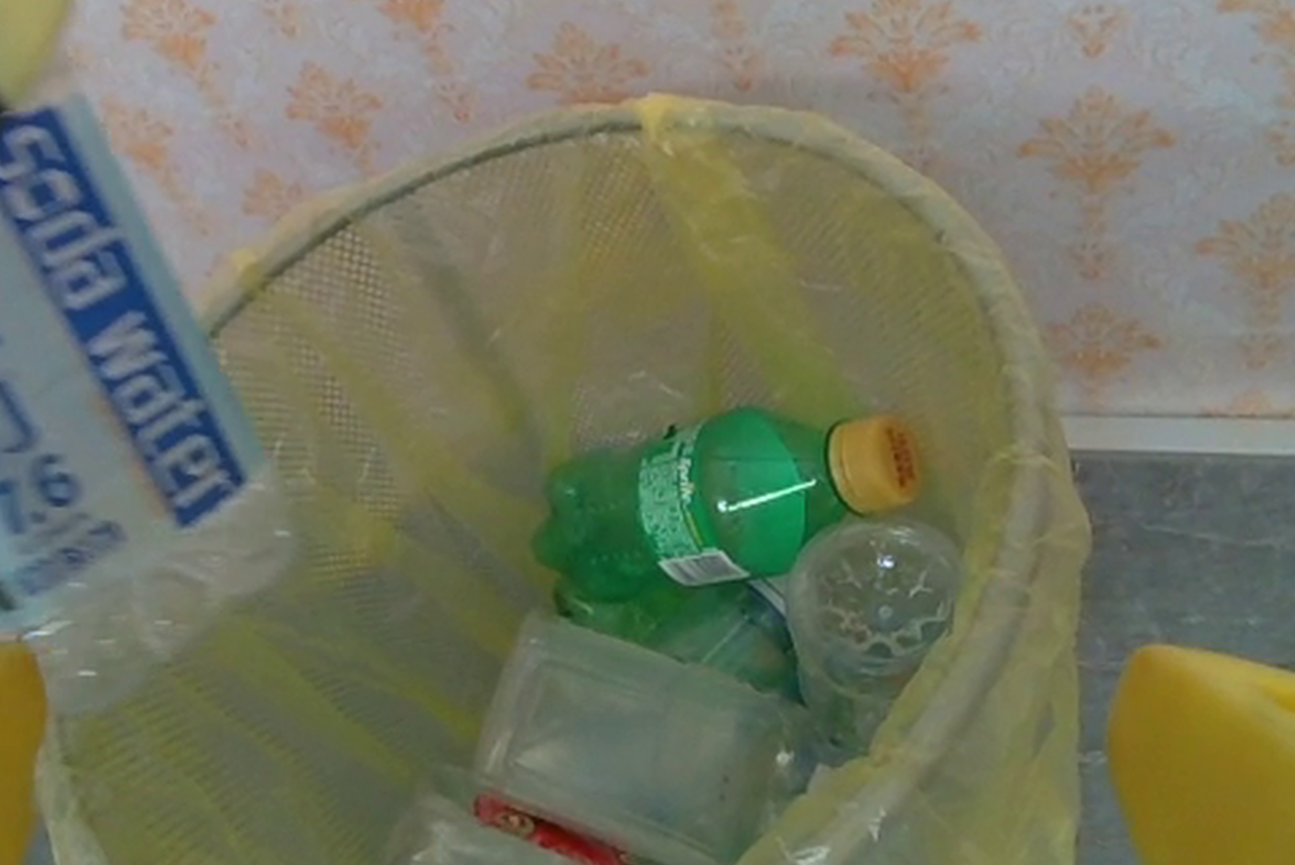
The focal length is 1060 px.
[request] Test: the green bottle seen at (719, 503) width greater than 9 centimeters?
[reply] Nope.
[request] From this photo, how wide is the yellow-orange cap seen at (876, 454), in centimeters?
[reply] Around 2.9 centimeters across.
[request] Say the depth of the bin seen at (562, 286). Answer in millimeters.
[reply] I'd say 385 millimeters.
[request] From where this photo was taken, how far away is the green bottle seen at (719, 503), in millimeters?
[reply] The camera is 366 millimeters from the green bottle seen at (719, 503).
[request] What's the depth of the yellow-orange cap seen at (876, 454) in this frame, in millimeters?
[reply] Around 339 millimeters.
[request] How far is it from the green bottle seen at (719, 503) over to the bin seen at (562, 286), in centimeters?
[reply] 9.5 centimeters
